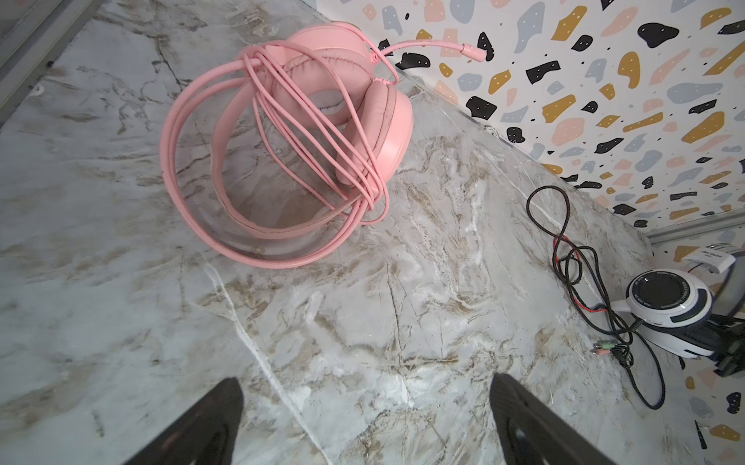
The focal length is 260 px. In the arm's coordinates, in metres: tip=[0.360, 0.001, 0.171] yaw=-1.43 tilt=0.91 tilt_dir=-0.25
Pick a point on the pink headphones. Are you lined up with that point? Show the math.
Pink headphones: at (291, 66)
Spot straight below the gripper: (283, 368)
Error right in the image: about -0.032 m, after correcting for the viewing angle (in raw pixels, the point is right of the landing spot)
Error up in the image: about 0.221 m
Image right, in the arm's axes = (cos(yaw), sin(yaw)) = (cos(-1.43), sin(-1.43)) = (0.140, -0.990)
Image up, in the arm's axes = (-sin(yaw), cos(yaw)) = (0.990, 0.140)
Move = error right * image right + error up * image up = -0.032 * (0.140, -0.990) + 0.221 * (0.990, 0.140) = (0.214, 0.063) m
Target = tip + move = (0.360, 0.001) + (0.214, 0.063) = (0.574, 0.064) m
Length of the move = sqrt(0.214^2 + 0.063^2) = 0.223 m
Lined up (within 0.02 m)? 0.223 >= 0.02, so no
